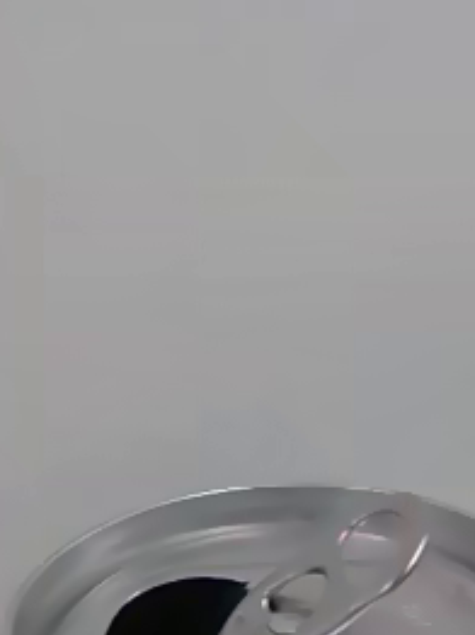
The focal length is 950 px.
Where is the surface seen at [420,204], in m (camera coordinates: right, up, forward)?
(0.087, 0.052, 0.465)

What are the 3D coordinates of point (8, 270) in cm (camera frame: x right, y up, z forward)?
(-9.2, 1.7, 40.2)

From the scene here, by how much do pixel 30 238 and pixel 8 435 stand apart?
0.266 ft

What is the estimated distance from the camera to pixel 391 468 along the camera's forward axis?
0.471m

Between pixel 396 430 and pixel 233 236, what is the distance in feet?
0.413

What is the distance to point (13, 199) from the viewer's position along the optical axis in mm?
402

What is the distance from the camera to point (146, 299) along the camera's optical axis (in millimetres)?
422

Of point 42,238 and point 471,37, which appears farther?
point 471,37

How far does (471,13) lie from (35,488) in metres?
0.297

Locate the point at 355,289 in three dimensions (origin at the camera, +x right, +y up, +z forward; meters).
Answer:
(0.056, 0.012, 0.456)

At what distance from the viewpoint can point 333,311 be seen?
45.3 centimetres

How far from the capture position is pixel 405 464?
1.554 feet

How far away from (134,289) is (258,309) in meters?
0.057

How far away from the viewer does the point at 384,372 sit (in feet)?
1.524

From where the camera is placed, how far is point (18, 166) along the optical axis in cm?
40.2

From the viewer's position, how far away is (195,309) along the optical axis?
43.0 centimetres

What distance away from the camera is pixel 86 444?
41.6cm

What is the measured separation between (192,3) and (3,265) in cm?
13.5

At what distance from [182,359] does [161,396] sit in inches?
0.74
